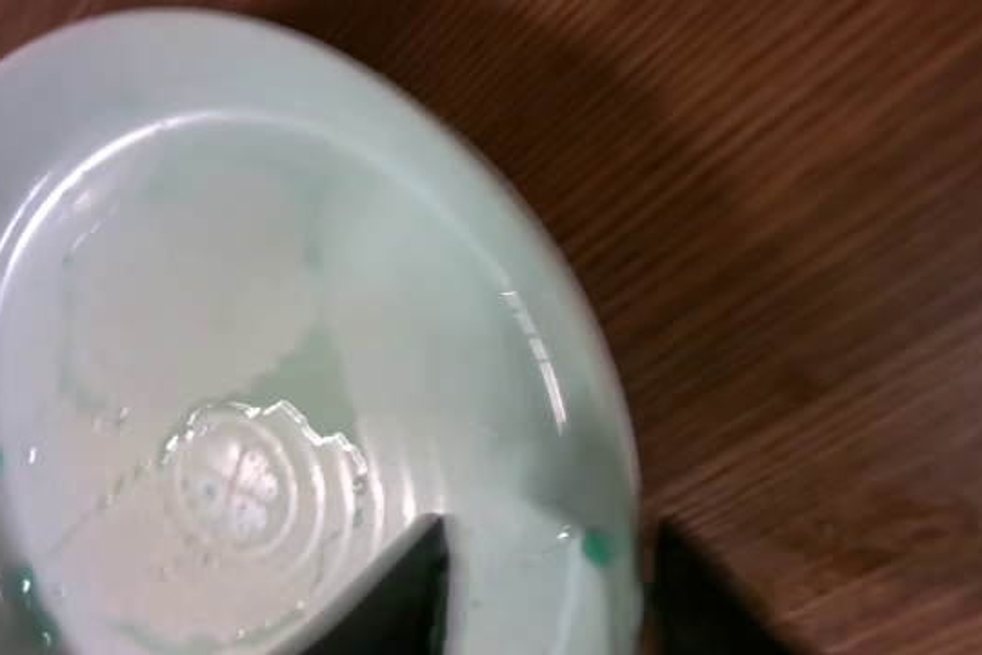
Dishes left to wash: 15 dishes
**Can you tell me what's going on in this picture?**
A pale, glossy round dish with wet-looking greenish smears sits on a brown wood-grain surface, with blurry dark gripper tips at the bottom edge.

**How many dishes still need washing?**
There are 15 dishes left to wash.

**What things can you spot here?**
I can see a pale round dish, a brown wood-grain surface and two dark gripper tips.

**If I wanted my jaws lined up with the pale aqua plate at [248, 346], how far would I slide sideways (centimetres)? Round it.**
left by 7 centimetres

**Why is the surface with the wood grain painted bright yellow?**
It isn't yellow; it's brown.

